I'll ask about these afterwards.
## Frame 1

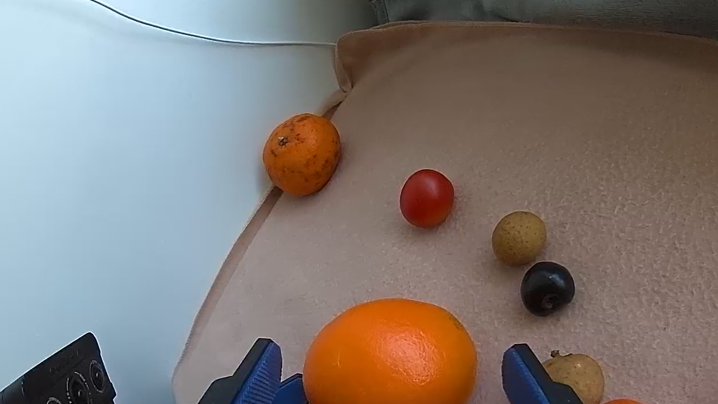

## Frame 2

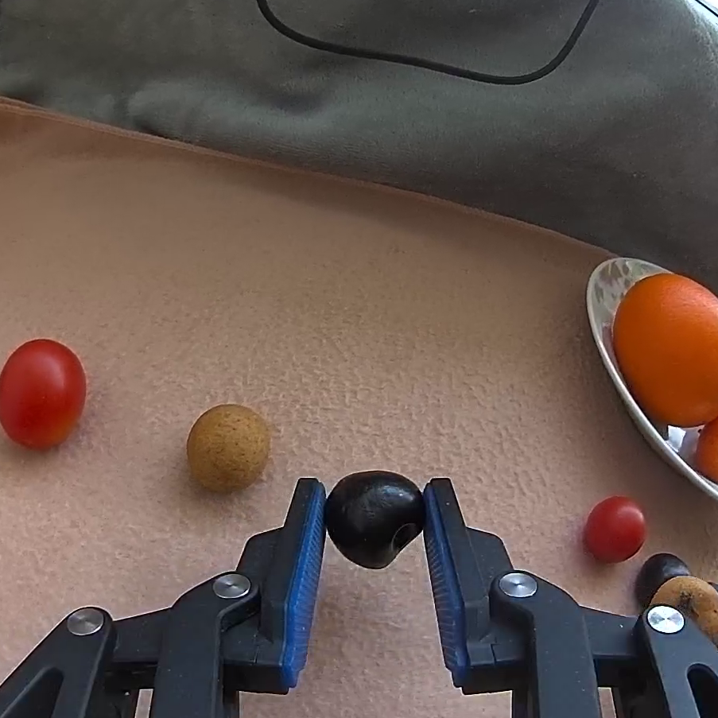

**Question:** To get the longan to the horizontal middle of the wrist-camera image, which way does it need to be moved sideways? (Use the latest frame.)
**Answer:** right

